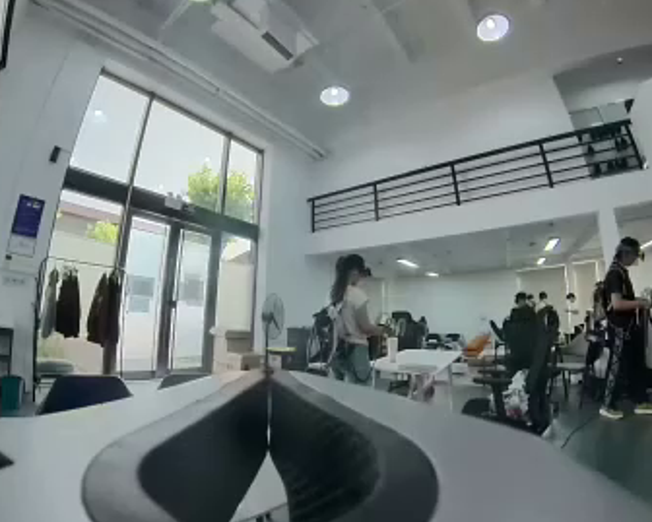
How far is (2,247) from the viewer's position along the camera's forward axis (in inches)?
75.11

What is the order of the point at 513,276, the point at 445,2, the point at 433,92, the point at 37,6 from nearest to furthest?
the point at 37,6, the point at 445,2, the point at 433,92, the point at 513,276

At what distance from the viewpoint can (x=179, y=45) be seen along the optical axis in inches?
138.37

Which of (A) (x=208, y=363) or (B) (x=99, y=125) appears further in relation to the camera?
(A) (x=208, y=363)

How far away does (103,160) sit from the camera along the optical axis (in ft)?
10.055

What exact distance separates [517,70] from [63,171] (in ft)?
23.042

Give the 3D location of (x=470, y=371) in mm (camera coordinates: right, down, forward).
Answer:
(2773, 2112, 5346)

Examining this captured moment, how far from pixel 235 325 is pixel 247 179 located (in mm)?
2746

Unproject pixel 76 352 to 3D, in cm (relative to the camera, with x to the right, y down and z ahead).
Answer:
(-294.9, 120.1, 274.3)

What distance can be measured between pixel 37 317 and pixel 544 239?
24.509 feet

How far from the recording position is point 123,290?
318.1cm

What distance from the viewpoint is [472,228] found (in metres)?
4.452

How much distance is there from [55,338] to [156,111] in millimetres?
3600

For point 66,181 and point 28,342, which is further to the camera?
point 66,181

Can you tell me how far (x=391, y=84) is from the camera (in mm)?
5471

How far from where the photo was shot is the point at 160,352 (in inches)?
143.70

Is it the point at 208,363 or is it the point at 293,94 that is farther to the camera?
the point at 293,94

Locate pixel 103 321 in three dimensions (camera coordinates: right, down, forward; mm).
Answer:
(-2456, 742, 2721)

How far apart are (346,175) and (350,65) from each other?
7.380 ft

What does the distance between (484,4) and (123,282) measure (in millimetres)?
7229

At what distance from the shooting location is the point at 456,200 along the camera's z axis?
4.646m

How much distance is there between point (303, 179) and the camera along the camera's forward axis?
6.308 metres

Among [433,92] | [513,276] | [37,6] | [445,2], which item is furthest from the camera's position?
[513,276]
